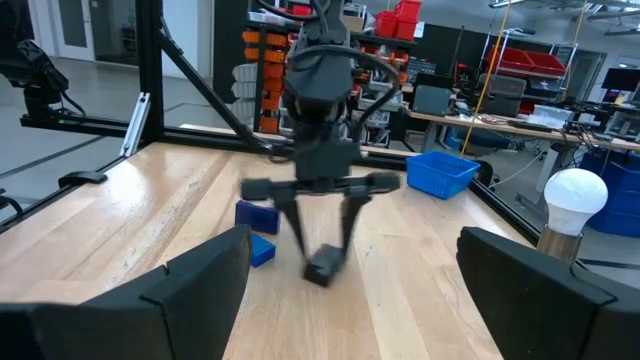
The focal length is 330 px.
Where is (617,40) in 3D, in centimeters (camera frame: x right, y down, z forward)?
(328.7, -157.3, 356.5)

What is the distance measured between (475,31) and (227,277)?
13.128 ft

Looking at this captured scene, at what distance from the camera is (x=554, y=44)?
358.7 cm

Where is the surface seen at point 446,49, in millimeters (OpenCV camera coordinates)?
(1321, -1403, 3404)

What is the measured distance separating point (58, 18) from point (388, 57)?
15.081 ft

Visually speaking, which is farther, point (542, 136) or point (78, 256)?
point (542, 136)

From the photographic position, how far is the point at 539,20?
3.605 metres

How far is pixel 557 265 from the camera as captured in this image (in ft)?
0.239

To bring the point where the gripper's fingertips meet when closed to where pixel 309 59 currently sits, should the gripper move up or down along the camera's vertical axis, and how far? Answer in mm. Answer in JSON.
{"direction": "up", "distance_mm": 134}

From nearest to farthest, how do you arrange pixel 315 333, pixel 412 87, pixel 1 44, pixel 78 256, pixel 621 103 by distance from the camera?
pixel 315 333 < pixel 78 256 < pixel 1 44 < pixel 412 87 < pixel 621 103

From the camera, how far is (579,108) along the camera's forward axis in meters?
2.485

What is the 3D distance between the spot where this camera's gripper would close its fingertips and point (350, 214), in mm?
261

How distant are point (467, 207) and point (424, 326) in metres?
0.359

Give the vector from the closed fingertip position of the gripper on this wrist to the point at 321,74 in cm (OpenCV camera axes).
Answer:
(-1.1, -11.9, 19.4)

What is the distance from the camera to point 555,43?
142.79 inches

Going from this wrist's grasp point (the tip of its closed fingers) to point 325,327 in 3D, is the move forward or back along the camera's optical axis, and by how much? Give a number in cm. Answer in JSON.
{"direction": "forward", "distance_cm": 19.9}

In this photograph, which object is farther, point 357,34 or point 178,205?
point 357,34

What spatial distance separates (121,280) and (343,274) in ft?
0.779

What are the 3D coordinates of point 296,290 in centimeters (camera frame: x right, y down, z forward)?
(-2.7, 11.7, 34.9)

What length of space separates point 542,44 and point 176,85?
4.170 meters

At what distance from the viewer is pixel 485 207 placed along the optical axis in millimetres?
633

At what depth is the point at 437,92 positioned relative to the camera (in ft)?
6.564

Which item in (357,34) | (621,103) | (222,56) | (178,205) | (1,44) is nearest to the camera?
(178,205)

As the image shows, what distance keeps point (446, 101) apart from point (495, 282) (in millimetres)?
2131

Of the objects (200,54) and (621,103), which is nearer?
(621,103)

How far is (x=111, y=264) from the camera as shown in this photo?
1.137ft

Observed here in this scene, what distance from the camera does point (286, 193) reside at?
357 mm
